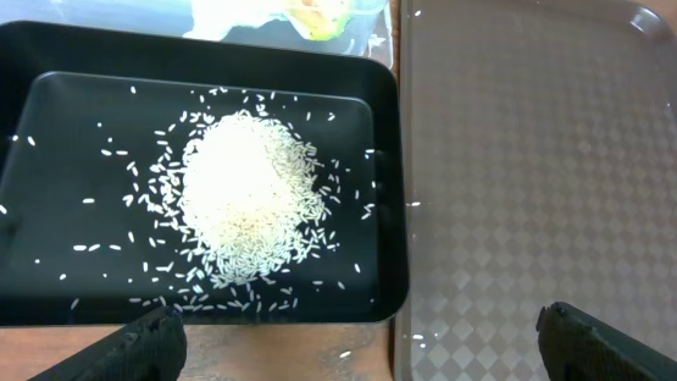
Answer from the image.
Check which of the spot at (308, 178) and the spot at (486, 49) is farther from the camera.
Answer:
the spot at (486, 49)
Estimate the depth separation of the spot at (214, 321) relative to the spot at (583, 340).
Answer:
145 mm
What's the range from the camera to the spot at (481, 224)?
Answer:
303 mm
